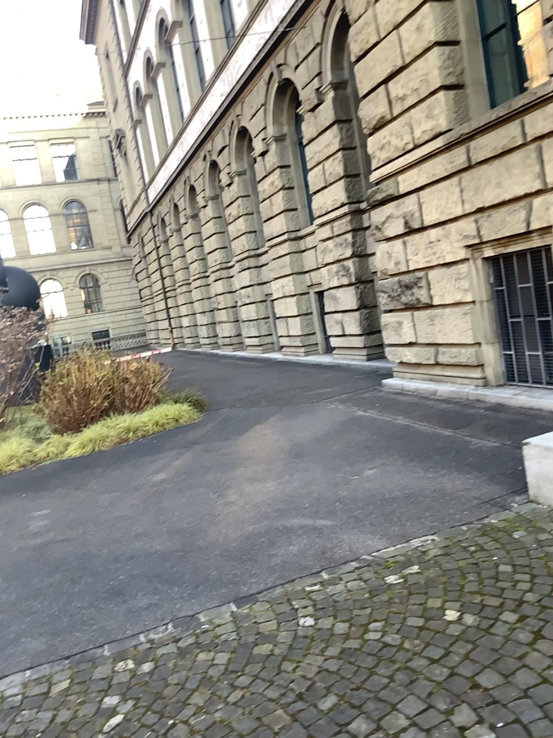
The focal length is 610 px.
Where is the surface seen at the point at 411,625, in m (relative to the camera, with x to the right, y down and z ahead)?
(0.64, 1.25, 2.87)

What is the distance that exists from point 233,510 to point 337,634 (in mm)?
2161

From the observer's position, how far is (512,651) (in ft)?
8.36

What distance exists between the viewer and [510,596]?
117 inches

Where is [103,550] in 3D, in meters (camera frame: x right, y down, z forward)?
(-1.28, 1.42, 4.55)

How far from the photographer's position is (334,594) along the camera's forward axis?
332 cm

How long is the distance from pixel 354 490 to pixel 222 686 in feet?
8.06

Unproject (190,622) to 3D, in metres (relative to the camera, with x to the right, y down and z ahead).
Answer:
(-0.46, 1.41, 3.30)

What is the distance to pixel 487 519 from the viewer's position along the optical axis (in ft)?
12.7

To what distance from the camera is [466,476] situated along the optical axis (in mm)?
4672

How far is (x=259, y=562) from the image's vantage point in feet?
12.9

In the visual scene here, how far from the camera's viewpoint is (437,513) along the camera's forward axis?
4172 millimetres

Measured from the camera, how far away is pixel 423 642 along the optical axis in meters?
2.72

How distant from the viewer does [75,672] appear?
9.94 ft

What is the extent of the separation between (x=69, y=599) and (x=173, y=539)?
0.89m
